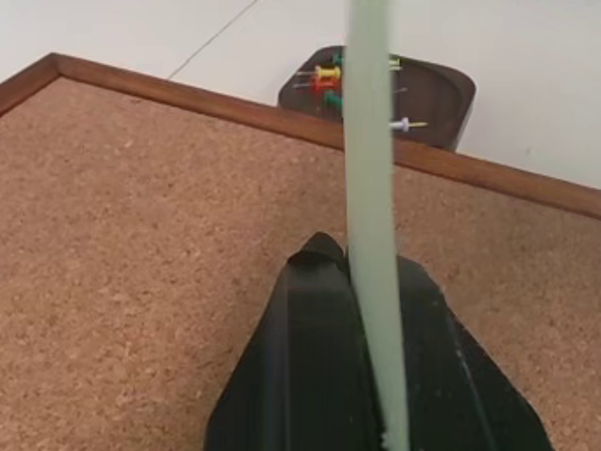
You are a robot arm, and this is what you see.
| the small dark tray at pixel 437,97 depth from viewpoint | 345 millimetres |
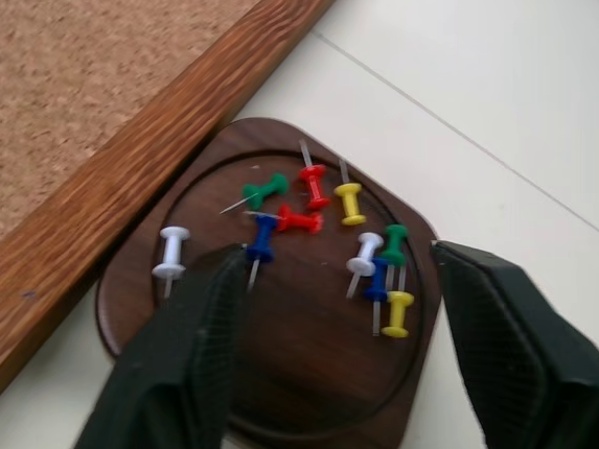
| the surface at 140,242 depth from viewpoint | 107 millimetres |
